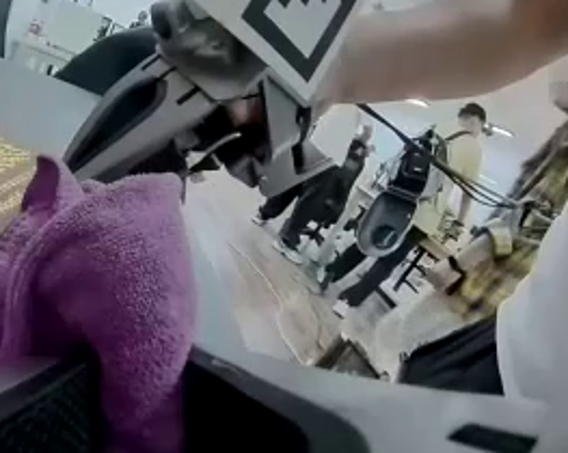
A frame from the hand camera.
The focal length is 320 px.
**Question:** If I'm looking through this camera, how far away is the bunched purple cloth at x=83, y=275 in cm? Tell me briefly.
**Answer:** Around 8.1cm.

